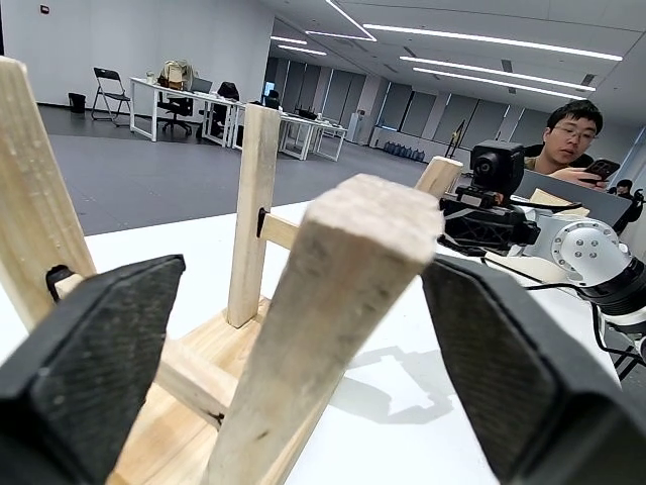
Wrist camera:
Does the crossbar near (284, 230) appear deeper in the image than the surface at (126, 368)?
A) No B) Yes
B)
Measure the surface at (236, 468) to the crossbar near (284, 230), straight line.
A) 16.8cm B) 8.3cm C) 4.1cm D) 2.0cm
A)
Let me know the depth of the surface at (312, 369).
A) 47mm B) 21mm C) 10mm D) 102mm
D)
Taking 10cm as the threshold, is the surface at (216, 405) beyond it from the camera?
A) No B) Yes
B)
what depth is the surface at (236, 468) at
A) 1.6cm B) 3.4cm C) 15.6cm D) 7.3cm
C)
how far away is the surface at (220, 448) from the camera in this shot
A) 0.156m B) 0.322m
A)
